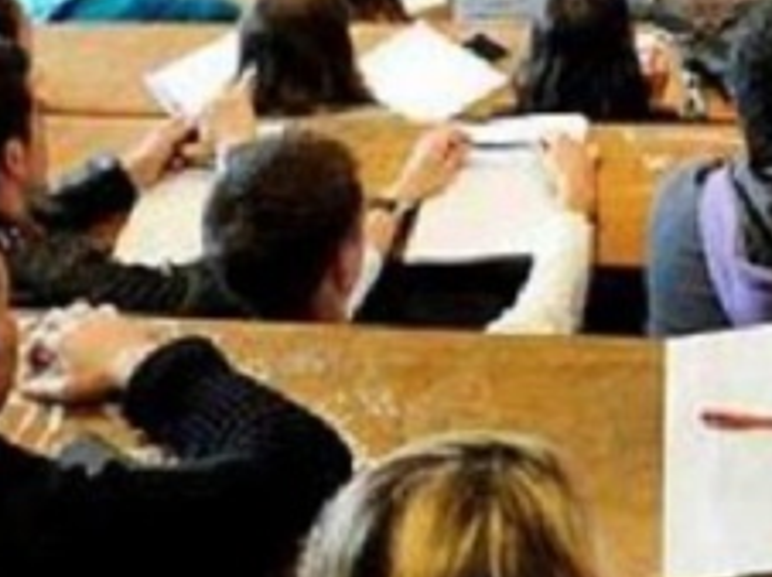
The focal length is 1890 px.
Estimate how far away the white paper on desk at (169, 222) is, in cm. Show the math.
Edges: (114, 250), (202, 250)
Real size ≈ 12.8 cm
Apparent size = 202 - 114 = 88 px
Depth = focal length * real size / apparent size = 1890 * 12.8 / 88 = 274.9 cm
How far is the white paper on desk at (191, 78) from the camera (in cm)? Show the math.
Edges: (145, 87), (239, 40)
Real size ≈ 17.9 cm
Apparent size = sqrt((239 - 145)^2 + (87 - 40)^2) = 105 px
Depth = focal length * real size / apparent size = 1890 * 17.9 / 105 = 322.2 cm
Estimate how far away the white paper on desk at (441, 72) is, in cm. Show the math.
Edges: (377, 43), (481, 103)
Real size ≈ 20.9 cm
Apparent size = sqrt((481 - 377)^2 + (103 - 43)^2) = 120 px
Depth = focal length * real size / apparent size = 1890 * 20.9 / 120 = 329.2 cm
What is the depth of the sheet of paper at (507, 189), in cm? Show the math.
Edges: (403, 257), (587, 123)
Real size ≈ 32.1 cm
Apparent size = sqrt((587 - 403)^2 + (257 - 123)^2) = 228 px
Depth = focal length * real size / apparent size = 1890 * 32.1 / 228 = 266.1 cm
